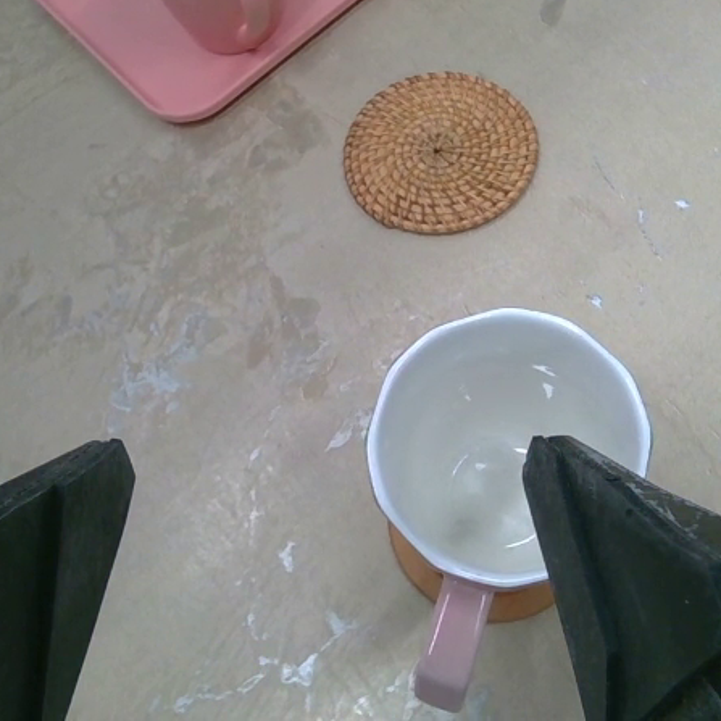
**Question:** Which vertical direction in the frame gets the pink cup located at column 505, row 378 over to the woven coaster located at column 439, row 152?
**Answer:** up

**Question:** Which lateral direction increases the gripper's distance from the woven coaster located at column 439, row 152?
**Answer:** left

**Question:** How should the gripper move laterally to line up with the pink cup: to the right or to the left?
**Answer:** right

